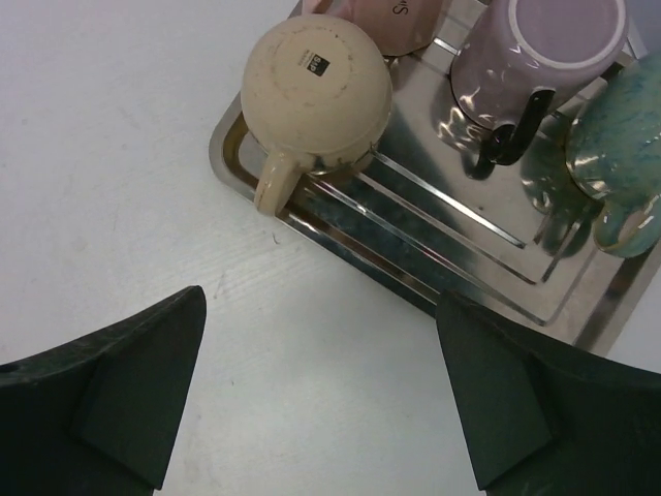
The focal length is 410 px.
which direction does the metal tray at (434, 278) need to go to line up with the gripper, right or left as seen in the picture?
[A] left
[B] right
A
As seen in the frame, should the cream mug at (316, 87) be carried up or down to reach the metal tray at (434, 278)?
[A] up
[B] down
B
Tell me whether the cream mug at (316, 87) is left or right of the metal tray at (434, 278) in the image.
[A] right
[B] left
B
